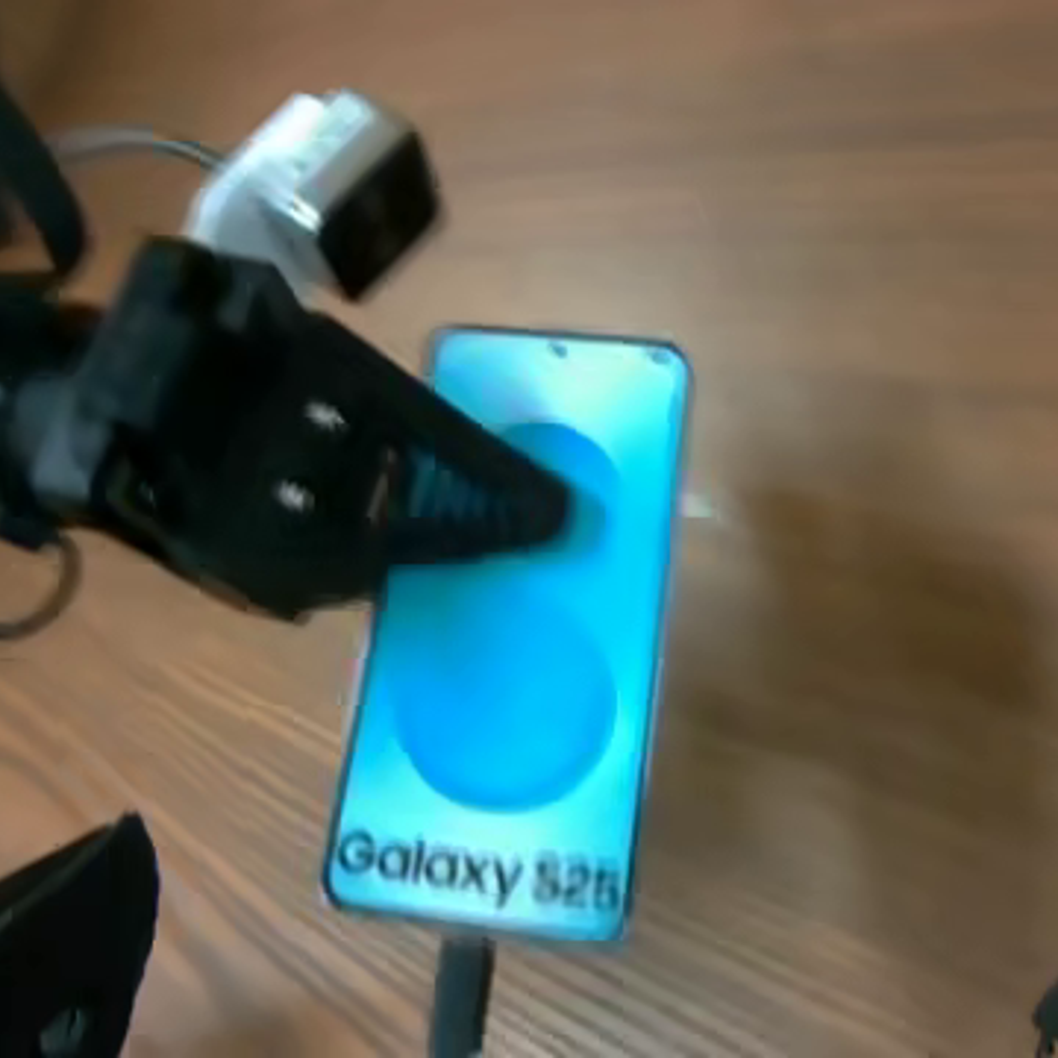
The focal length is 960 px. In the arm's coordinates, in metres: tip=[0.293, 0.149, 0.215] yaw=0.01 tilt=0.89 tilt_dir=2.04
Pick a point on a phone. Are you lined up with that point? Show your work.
Phone: at (518, 692)
Spot straight below the gripper: (982, 868)
Error right in the image ≈ -0.075 m
Error up in the image ≈ 0.039 m
Image right, in the arm's axes = (cos(yaw), sin(yaw)) = (cos(0.01), sin(0.01)) = (1.000, 0.010)
Image up, in the arm's axes = (-sin(yaw), cos(yaw)) = (-0.010, 1.000)
Move = error right · image right + error up · image up = -0.075 · (1.000, 0.010) + 0.039 · (-0.010, 1.000) = (-0.075, 0.038) m
Target = tip + move = (0.293, 0.149) + (-0.075, 0.038) = (0.218, 0.187) m
Distance to move = √((-0.075)² + 0.038²) = 0.084 m
Lined up (within 0.02 m)? 0.084 ≥ 0.02, so no
